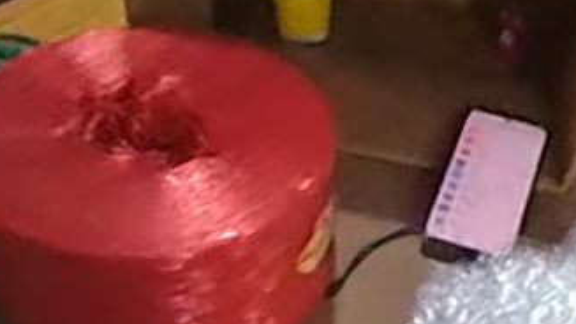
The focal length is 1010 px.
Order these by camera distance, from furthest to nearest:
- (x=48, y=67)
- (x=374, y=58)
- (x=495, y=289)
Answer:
(x=374, y=58) → (x=48, y=67) → (x=495, y=289)

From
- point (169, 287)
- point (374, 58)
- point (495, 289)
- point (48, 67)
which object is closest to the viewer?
point (169, 287)

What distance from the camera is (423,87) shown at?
3.732 ft

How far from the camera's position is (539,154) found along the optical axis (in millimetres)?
888

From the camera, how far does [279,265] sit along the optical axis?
69.4cm

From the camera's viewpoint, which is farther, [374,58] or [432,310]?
[374,58]

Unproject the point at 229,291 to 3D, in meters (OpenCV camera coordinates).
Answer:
(-0.039, 0.087, 0.681)

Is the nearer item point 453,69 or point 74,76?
point 74,76

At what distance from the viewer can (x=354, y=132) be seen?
3.840 ft

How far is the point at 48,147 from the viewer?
744 mm

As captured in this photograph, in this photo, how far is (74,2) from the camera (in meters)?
1.230

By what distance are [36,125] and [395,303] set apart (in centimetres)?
30.7

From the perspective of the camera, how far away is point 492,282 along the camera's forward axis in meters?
0.744

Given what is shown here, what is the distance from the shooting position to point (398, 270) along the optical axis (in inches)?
31.82

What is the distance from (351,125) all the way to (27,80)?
44.9 cm

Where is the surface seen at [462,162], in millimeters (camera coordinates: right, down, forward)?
(151, 1, 867)

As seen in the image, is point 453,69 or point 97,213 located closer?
point 97,213

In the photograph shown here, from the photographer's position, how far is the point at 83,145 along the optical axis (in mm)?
748

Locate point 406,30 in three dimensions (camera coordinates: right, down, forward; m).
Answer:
(0.128, -0.142, 1.090)

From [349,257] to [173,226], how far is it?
0.197 meters

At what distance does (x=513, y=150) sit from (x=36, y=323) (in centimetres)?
43.2

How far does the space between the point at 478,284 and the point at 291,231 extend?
0.161 meters

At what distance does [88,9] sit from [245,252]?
67.9 cm
